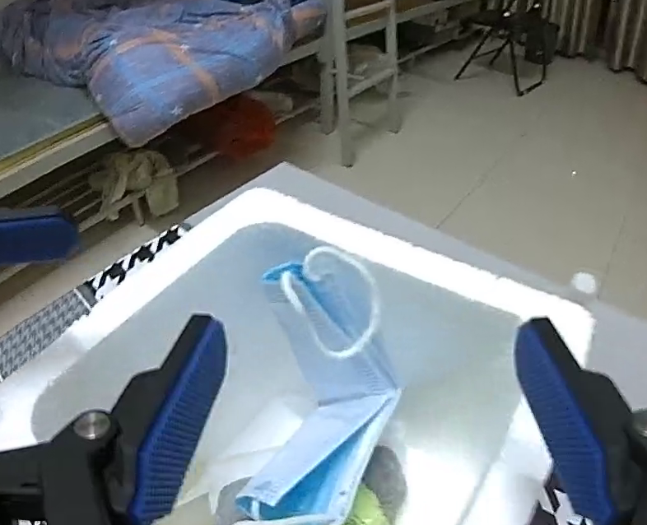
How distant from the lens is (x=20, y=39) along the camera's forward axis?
1551 millimetres

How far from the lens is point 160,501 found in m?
0.075

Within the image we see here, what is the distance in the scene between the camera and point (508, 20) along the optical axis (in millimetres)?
2592

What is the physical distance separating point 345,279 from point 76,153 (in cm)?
132.3

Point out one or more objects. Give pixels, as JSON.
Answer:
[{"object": "white foam box", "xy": [551, 314]}]

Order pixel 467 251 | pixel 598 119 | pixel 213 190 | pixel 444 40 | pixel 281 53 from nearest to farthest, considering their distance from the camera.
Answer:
pixel 467 251 < pixel 281 53 < pixel 213 190 < pixel 598 119 < pixel 444 40

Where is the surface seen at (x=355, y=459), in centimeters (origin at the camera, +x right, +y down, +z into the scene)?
(1.2, 8.8, 21.3)

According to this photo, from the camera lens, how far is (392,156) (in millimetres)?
2057

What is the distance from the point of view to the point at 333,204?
0.519 m

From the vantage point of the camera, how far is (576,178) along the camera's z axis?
191.0 centimetres

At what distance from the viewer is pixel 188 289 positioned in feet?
0.685

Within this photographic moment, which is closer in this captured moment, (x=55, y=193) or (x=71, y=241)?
(x=71, y=241)

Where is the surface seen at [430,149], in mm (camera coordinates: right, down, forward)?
(456, -482, 2095)

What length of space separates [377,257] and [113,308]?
0.111 meters

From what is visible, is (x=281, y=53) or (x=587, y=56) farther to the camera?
(x=587, y=56)

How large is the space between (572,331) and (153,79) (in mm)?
1292

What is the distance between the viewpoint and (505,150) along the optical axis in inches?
82.20

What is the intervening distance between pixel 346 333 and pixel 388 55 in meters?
2.028
